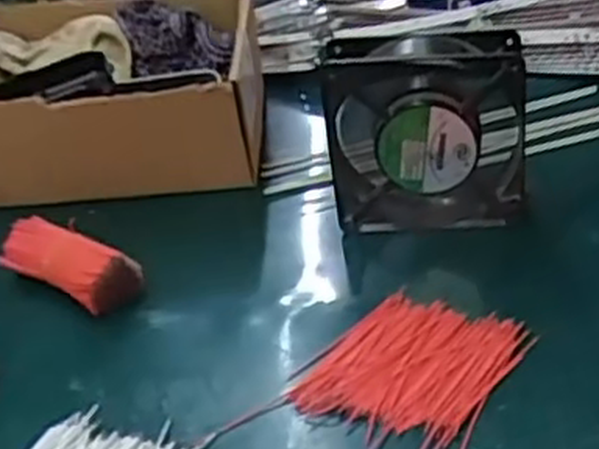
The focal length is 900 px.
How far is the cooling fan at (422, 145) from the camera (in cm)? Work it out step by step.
Edges: (326, 132), (524, 132)
Real size ≈ 12.4 cm
Size in the image = 524 − 326 = 198 px
Depth = focal length × real size ÷ size in the image = 900 × 12.4 ÷ 198 = 56.4 cm
